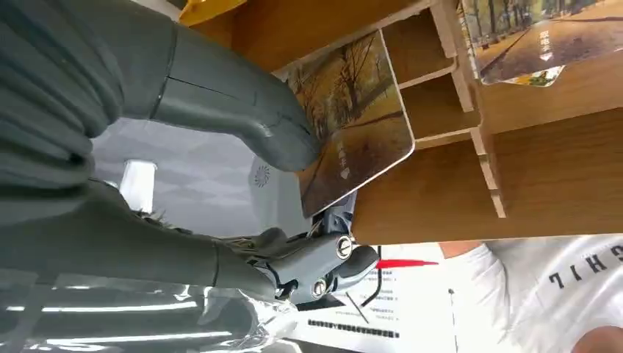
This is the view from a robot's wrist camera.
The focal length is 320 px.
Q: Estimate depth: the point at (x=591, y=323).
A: 0.593 meters.
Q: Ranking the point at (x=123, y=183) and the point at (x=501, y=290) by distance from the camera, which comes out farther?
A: The point at (x=123, y=183).
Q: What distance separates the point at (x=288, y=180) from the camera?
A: 1.351 meters.
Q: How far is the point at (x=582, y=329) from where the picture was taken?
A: 0.597 meters.
